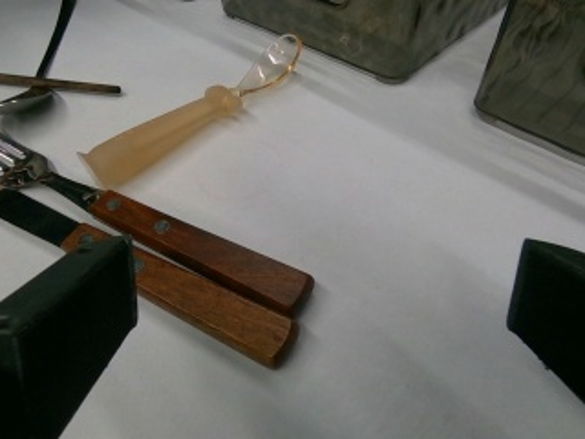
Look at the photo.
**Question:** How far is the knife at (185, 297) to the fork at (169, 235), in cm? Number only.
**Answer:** 2.8

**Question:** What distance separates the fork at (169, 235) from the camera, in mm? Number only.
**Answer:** 146

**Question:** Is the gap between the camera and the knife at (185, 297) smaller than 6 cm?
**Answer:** no

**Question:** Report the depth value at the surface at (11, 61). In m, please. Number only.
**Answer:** 0.261

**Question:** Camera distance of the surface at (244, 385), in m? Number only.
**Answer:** 0.121

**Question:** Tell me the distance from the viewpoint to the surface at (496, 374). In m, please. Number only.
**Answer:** 0.117

